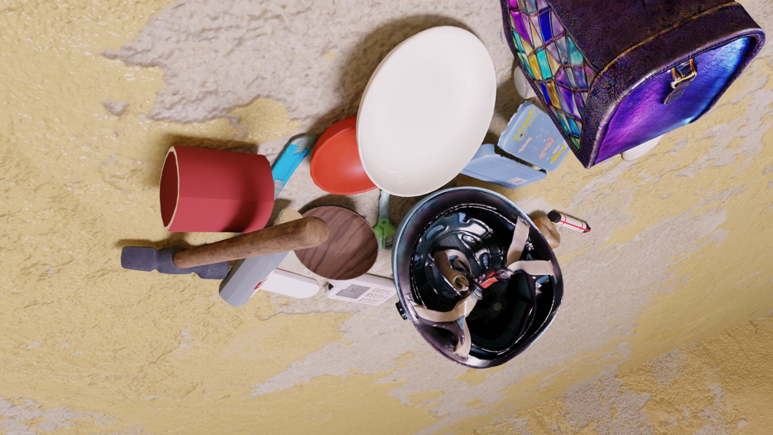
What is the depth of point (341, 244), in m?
0.733
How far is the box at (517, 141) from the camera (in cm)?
72.0
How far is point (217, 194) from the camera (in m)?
0.555
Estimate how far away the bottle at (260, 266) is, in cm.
72.3
